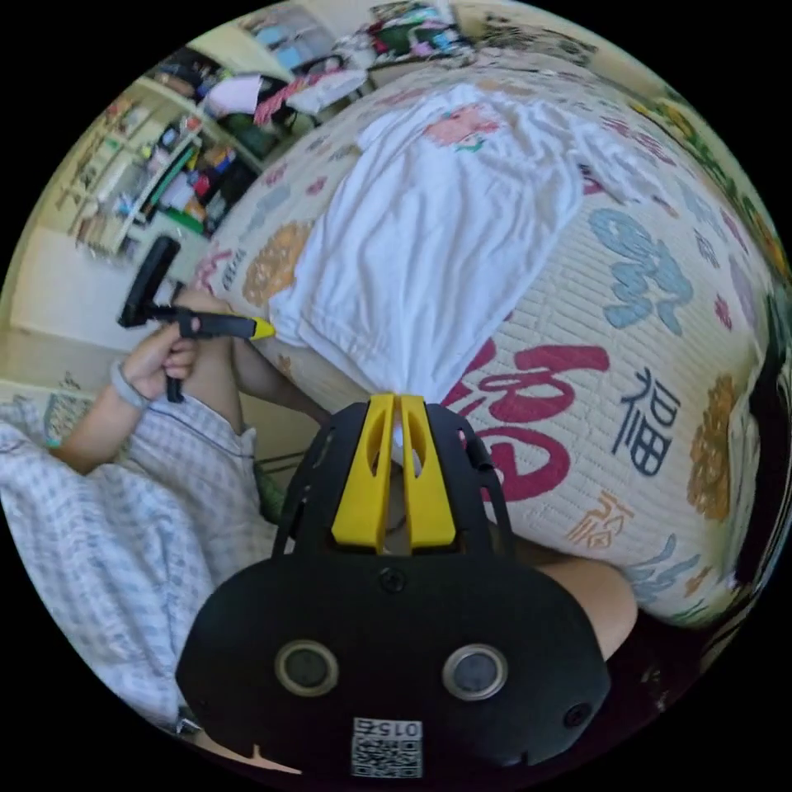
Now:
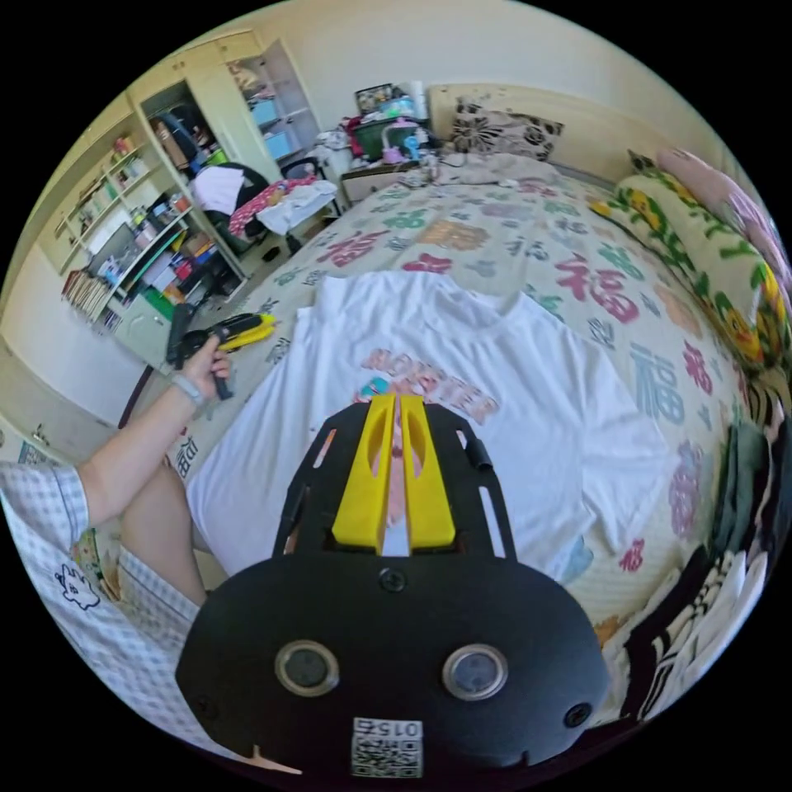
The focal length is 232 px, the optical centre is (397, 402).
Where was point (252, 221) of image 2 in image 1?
[280, 109]
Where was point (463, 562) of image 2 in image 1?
on the gripper
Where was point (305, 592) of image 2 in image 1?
on the gripper
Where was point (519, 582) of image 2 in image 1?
on the gripper
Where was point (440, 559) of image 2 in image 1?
on the gripper
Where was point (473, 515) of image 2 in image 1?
on the gripper
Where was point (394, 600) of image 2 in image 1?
on the gripper
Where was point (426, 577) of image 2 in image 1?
on the gripper
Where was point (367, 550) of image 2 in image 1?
on the gripper
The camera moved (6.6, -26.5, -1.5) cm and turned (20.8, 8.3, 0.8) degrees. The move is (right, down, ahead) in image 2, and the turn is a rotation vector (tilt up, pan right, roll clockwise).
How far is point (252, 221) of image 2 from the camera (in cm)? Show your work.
Match in image 1: (280, 109)
Lens distortion: too large to triangulate
Depth by eye: about 86.7 cm
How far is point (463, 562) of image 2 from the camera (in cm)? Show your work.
Match in image 1: it moves with the camera, so can't triangulate
Depth by eye: about 4.8 cm
